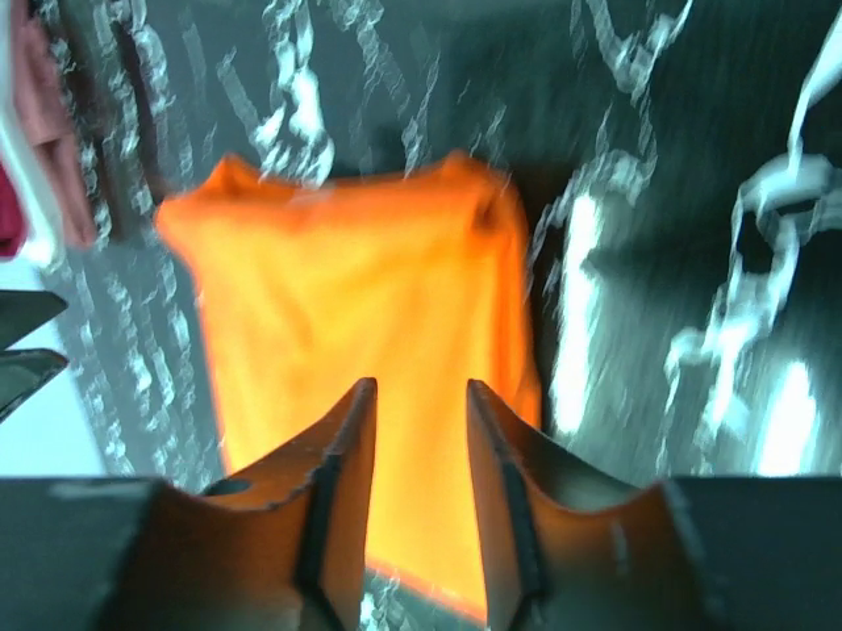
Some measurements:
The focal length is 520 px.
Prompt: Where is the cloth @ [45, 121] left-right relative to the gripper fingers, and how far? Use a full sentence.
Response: Measured left/right from the fingertips, the cloth @ [45, 121] sits 29.2 cm left.

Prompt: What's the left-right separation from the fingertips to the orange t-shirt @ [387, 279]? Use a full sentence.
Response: The arm's lateral step to align the jaws with the orange t-shirt @ [387, 279] is 1.3 cm left.

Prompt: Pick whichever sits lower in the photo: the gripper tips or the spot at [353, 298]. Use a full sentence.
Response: In the photo, the gripper tips appear lower than the spot at [353, 298].

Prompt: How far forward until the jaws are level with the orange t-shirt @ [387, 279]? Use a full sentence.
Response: Ignoring sideways offset, the orange t-shirt @ [387, 279] is ahead of the fingertips along the gripper's axis by 5.7 cm.

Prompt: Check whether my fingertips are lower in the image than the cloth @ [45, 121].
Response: Yes.

